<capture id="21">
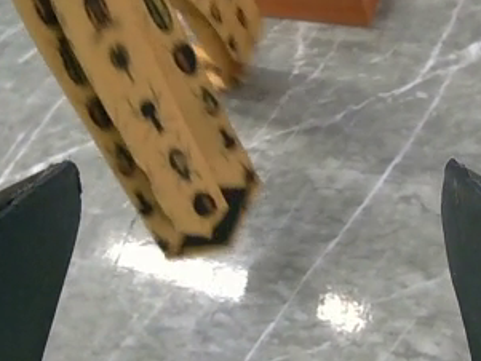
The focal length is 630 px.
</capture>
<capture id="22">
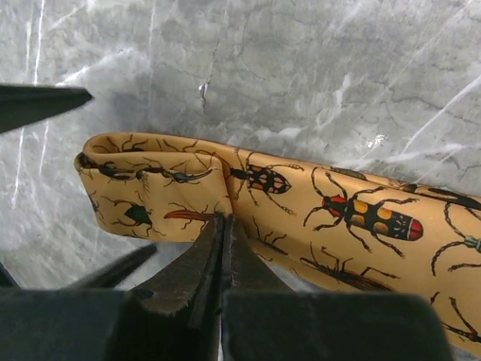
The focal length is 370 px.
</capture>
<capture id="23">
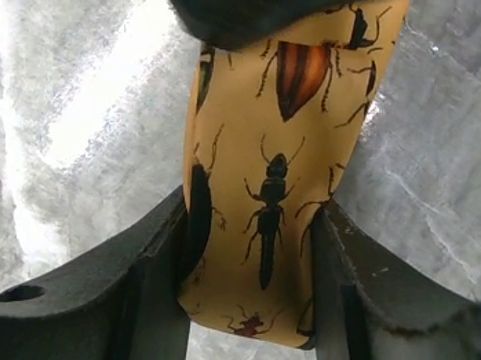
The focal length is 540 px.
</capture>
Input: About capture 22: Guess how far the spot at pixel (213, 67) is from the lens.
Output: 14.1 centimetres
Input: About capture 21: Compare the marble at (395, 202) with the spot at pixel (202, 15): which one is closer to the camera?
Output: the spot at pixel (202, 15)
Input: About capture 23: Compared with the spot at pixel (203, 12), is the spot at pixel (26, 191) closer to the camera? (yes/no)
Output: no
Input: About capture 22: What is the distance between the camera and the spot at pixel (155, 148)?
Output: 16.6 centimetres
